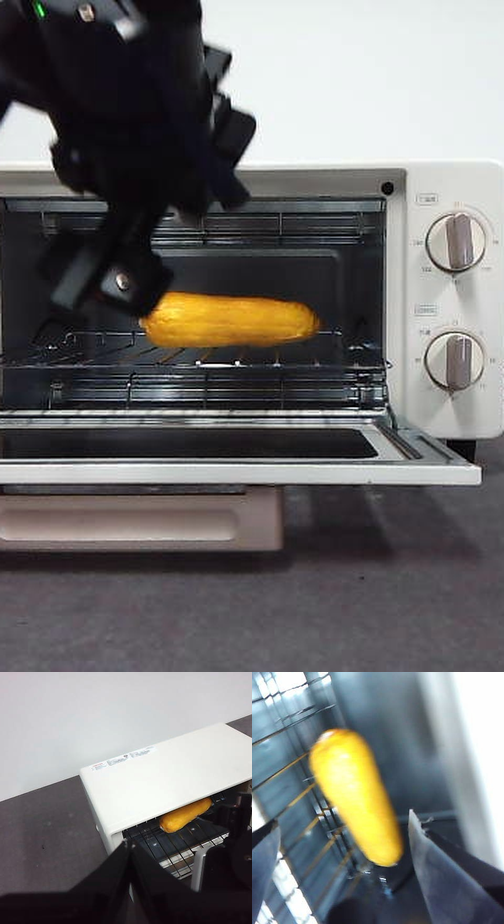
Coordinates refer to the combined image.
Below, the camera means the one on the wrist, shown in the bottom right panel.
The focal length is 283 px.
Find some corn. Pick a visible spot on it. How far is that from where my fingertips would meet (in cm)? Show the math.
Where the fingertips would meet: at (346, 827), depth: about 13.4 cm
Corn: at (354, 795), depth: about 21.5 cm
Forward = object depth - fingertip depth = 21.5 - 13.4 = 8.1 cm
Right of the fingertips: about 0.6 cm
Down from the fingertips: about -0.8 cm
Total distance = sqrt(forward^2 + right^2 + down^2) = sqrt(8.1^2 + 0.6^2 + (-0.8)^2) = 8.2 cm
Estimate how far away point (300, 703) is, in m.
0.290
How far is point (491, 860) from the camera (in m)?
0.147
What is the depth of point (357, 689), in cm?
29.6
